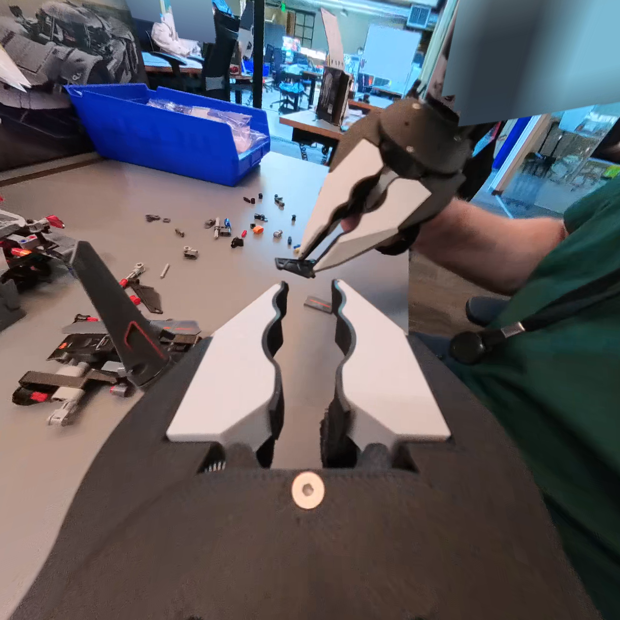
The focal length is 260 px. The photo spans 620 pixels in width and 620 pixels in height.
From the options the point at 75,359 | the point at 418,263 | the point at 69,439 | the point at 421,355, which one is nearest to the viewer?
the point at 421,355

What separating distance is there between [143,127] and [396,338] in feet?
1.877

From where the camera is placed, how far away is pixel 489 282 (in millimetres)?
340

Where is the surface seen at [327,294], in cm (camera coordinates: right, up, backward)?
(2.2, 1.9, -31.5)

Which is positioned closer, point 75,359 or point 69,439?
point 69,439

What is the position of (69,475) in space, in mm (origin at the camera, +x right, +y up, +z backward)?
(-141, -97, -152)

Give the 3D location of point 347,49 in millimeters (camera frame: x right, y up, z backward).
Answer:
(720, 4937, -4937)

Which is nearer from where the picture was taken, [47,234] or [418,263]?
[47,234]

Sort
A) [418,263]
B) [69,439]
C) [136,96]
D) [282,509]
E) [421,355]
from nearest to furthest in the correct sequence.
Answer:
1. [282,509]
2. [421,355]
3. [69,439]
4. [136,96]
5. [418,263]

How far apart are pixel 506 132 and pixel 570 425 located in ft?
15.260

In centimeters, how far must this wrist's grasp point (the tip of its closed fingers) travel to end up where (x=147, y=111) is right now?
48.9

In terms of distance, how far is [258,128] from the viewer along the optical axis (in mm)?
592

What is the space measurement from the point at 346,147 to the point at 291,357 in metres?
0.173

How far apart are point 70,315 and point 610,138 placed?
84.0cm

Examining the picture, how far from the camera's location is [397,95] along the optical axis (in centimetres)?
454.3

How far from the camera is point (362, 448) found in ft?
0.241

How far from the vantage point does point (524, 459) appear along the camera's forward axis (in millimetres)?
199

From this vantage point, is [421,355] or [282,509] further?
[421,355]

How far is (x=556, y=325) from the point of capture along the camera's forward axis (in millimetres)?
206

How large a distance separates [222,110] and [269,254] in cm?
45.5

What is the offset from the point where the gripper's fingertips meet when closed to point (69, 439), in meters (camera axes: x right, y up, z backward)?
(-0.152, -0.097, -0.013)

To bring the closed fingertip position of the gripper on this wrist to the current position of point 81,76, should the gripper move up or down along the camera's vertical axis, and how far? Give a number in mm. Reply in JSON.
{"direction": "up", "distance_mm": 396}

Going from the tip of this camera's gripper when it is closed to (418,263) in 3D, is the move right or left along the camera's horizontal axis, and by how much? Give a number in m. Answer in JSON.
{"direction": "right", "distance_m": 0.811}

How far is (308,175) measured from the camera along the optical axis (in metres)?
0.625

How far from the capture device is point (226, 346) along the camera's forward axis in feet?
0.290

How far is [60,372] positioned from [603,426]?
1.156 feet

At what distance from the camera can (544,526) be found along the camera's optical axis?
48mm
